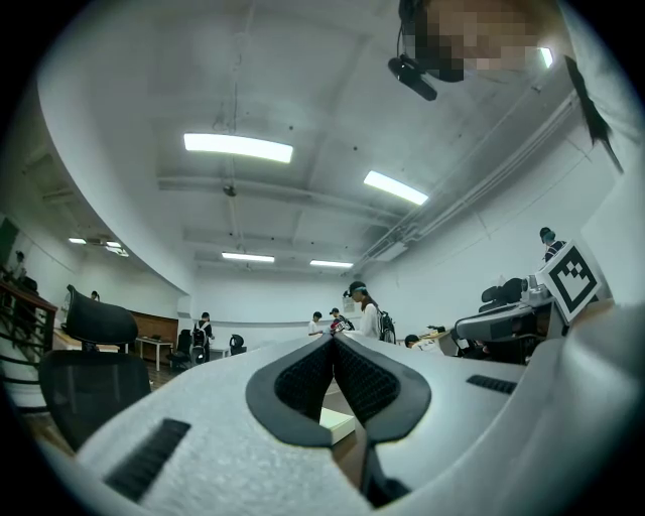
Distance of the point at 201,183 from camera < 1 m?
no
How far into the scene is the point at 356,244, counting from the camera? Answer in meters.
4.32 m
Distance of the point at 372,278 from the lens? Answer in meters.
4.92 m
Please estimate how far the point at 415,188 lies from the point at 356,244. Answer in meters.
2.50 m
